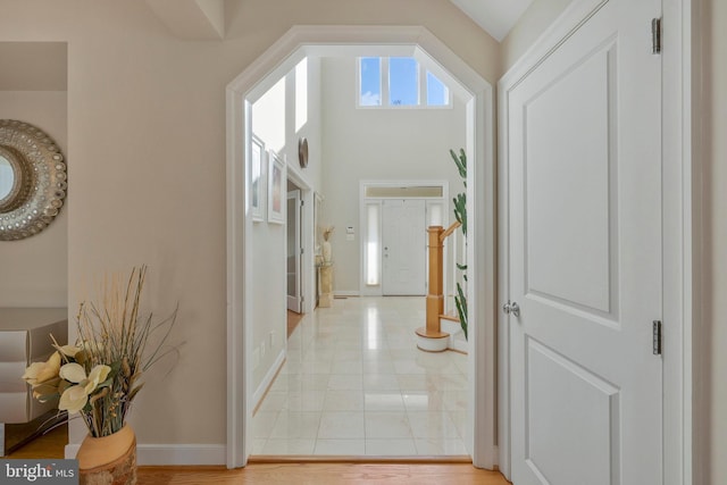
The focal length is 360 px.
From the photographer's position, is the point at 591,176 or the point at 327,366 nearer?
the point at 591,176

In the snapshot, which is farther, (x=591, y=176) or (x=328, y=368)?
(x=328, y=368)

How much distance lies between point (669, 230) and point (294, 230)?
512cm

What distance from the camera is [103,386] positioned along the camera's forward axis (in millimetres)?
1443

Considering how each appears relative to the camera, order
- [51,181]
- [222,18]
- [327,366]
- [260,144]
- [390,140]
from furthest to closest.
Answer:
[390,140] → [327,366] → [260,144] → [51,181] → [222,18]

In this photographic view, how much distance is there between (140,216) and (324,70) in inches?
248

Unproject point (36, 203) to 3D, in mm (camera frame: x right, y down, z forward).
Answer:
(-1957, -231, 2133)

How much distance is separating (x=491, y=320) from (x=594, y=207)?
870 millimetres

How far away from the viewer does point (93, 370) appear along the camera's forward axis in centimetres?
138

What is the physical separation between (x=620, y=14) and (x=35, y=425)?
334 centimetres

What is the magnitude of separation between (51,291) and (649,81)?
10.2ft

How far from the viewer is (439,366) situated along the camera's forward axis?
3248 millimetres

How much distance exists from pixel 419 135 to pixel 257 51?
5759 mm

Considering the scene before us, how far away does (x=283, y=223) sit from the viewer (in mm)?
3484

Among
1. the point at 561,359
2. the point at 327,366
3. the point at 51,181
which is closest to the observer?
the point at 561,359

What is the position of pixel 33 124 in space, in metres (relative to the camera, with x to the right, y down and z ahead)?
(-2.04, -0.73, 2.20)

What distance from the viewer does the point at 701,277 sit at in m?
0.82

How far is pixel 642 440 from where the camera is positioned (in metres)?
0.98

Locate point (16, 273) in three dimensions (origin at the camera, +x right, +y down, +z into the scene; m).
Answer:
(-2.17, 0.19, 2.22)

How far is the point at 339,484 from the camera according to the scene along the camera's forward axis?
1711 millimetres

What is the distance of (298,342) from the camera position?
398cm

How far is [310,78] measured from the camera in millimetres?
5871

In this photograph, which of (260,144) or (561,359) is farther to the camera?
(260,144)
